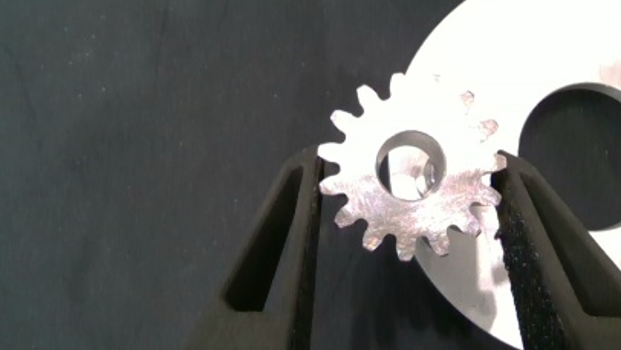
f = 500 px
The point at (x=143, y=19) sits 0.185 metres from the camera.
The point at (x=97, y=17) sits 0.187 metres from the camera.
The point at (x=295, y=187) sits 0.105 metres from the camera.
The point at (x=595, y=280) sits 0.080 metres from the camera.
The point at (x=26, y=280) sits 0.178 metres from the camera.
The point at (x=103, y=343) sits 0.173 metres from the camera.
